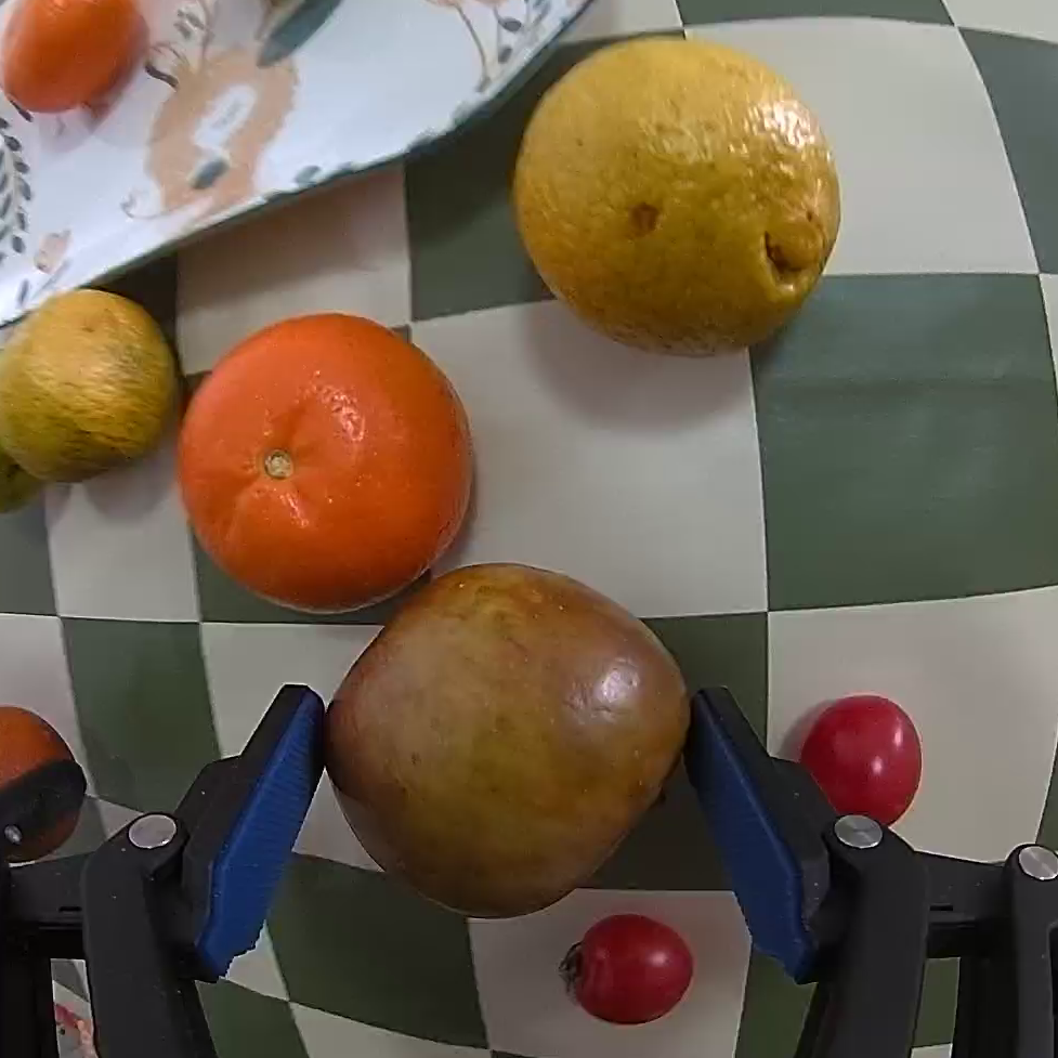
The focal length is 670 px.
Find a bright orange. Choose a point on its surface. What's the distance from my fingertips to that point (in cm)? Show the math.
Where the fingertips would meet: pixel (506, 707), depth ≈ 12.9 cm
Bright orange: pixel (326, 458), depth ≈ 11.9 cm
Forward = object depth − fingertip depth = 11.9 − 12.9 = -1.0 cm
Right of the fingertips ≈ -3.3 cm
Down from the fingertips ≈ -4.8 cm
Total distance = √(forward² + right² + down²) = √((-1.0)² + (-3.3)² + (-4.8)²) = 5.9 cm
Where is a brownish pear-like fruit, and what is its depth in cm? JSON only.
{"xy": [508, 738], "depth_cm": 9.0}
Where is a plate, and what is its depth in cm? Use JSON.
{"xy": [400, 39], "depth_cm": 14.7}
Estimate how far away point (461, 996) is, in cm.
17.0
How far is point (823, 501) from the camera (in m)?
0.13
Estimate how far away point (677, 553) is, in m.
0.14
